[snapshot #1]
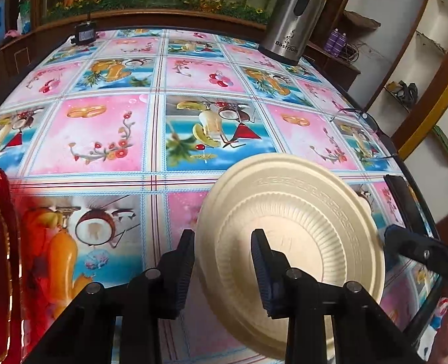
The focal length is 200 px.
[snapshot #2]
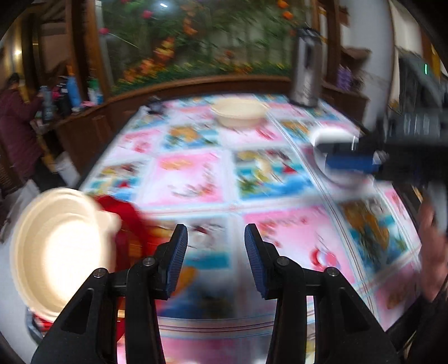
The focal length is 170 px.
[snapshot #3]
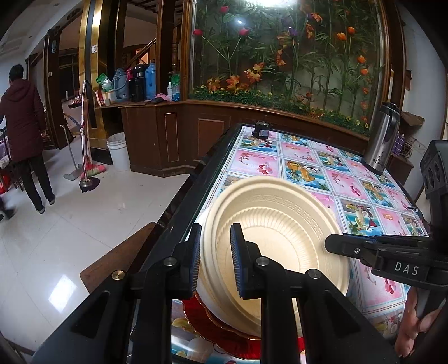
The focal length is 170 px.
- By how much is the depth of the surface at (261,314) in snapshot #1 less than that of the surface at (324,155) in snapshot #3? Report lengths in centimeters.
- 44.2 centimetres.
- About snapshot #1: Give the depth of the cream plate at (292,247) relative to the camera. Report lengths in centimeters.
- 15.3 centimetres.
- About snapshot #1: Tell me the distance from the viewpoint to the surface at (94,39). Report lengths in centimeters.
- 34.5 centimetres.
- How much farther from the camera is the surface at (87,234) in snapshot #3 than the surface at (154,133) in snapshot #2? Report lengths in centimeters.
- 59.3 centimetres.
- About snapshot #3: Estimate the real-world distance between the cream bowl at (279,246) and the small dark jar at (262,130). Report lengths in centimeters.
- 52.6 centimetres.
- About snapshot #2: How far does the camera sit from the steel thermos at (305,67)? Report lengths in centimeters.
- 40.8 centimetres.
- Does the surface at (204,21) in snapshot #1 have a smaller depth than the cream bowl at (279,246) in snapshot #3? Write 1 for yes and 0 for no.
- 0
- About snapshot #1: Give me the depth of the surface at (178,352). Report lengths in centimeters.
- 9.4 centimetres.
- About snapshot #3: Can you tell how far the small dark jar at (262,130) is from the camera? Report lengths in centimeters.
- 60.3 centimetres.
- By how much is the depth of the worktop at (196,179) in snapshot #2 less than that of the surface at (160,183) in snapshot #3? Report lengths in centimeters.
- 130.8 centimetres.
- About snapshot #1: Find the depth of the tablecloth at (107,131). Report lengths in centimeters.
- 18.8 centimetres.
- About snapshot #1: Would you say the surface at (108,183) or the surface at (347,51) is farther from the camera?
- The surface at (347,51).
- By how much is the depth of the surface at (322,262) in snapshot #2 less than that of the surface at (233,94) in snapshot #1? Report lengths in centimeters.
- 13.2 centimetres.
